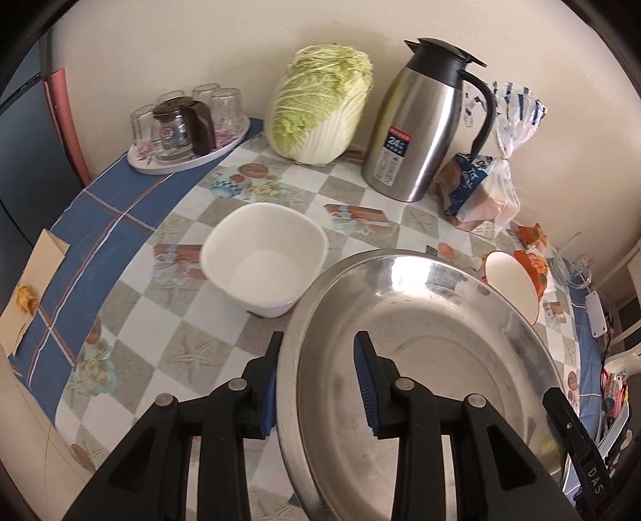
(1) Can you see whether point column 472, row 378 or point column 460, row 298 is farther from the camera?
Solution: point column 460, row 298
(2) From this vantage point, how far off is point column 437, row 267 in centimetres? Just the number.
Solution: 17.8
(3) What's the distance to point column 268, row 124 from the camera position in centimetres? Just the number.
Solution: 32.4
(4) Could you estimate how far point column 163, row 403 is from the camera in centimetres? Just the number.
Solution: 6.3
